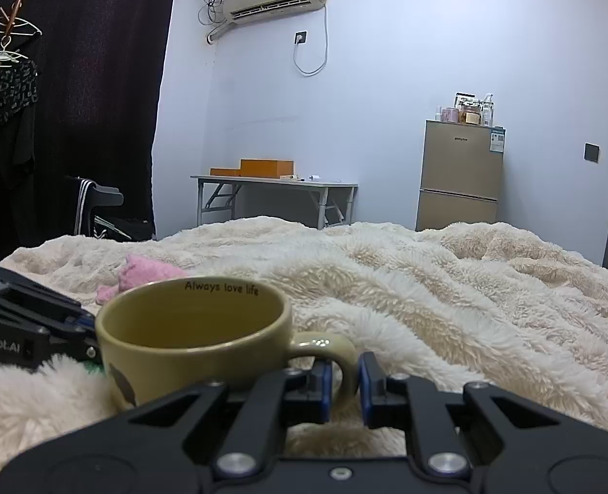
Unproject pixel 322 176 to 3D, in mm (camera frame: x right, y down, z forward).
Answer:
(115, -456, 2272)

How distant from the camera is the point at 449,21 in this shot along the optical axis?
1723 mm

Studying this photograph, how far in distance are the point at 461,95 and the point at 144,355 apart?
2129 mm

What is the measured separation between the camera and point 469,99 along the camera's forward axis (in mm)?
1758

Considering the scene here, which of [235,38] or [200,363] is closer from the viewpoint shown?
[200,363]

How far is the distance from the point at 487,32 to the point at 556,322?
6.847 ft

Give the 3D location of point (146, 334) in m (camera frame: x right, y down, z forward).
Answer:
(-0.067, 0.035, 0.137)

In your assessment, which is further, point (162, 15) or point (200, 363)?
point (162, 15)

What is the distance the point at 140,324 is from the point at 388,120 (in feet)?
6.951

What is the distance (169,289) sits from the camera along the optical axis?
5.70 inches

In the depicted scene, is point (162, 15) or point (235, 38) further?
point (235, 38)

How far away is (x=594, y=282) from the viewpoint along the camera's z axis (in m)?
0.473

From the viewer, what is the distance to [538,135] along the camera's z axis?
159.1cm

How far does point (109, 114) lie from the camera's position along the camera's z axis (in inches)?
71.07

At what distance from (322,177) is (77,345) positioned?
2.192m

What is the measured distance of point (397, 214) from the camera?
6.800 feet

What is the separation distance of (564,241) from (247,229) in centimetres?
165.5

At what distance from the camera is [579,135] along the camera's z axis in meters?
1.460

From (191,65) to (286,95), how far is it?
81.9 centimetres

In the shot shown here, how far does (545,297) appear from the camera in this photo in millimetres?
307

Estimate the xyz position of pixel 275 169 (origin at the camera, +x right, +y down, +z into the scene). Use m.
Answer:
(-0.183, -0.480, 2.182)

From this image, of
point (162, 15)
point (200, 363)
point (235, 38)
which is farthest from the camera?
point (235, 38)

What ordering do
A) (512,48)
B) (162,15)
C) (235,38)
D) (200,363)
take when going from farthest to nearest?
(235,38) > (162,15) > (512,48) > (200,363)
